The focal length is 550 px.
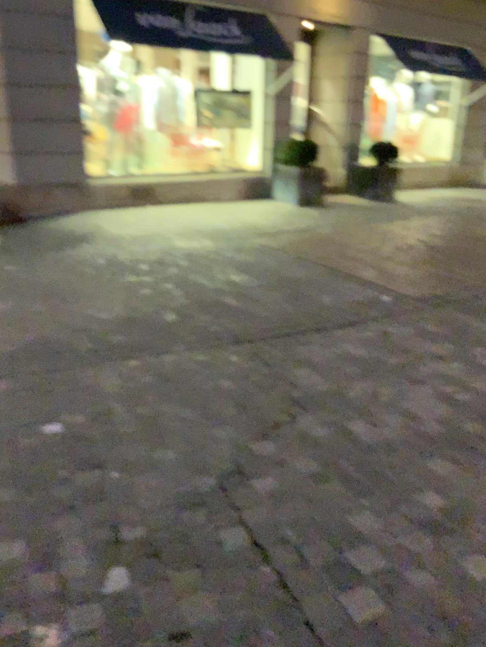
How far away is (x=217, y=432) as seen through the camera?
2.40m

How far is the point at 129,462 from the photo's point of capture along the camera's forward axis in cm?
216

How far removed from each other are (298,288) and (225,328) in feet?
3.65

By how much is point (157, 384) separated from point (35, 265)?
8.26 feet

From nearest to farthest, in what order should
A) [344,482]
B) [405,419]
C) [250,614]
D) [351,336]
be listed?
[250,614]
[344,482]
[405,419]
[351,336]

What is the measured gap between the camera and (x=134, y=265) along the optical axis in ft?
16.1

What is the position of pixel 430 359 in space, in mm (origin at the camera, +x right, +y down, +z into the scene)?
(1118, 253, 3250)

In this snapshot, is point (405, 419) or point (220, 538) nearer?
point (220, 538)

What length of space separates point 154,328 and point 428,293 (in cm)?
232

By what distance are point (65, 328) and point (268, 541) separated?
2.19 metres

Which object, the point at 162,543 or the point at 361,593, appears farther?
the point at 162,543

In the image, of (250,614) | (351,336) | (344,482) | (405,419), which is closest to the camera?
(250,614)

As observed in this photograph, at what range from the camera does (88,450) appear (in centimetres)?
224

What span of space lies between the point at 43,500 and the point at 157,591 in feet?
1.96

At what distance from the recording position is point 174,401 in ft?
8.69

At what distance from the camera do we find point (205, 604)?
154 centimetres

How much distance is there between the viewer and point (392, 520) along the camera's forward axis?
1.88 metres

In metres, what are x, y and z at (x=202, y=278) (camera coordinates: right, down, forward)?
(-0.34, -0.33, 4.66)

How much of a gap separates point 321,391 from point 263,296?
62.9 inches

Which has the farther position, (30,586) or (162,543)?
(162,543)

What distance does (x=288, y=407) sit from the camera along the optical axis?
2.65m

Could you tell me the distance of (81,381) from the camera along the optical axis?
282cm

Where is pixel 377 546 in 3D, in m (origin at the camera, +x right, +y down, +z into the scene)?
(0.44, 0.74, 1.77)
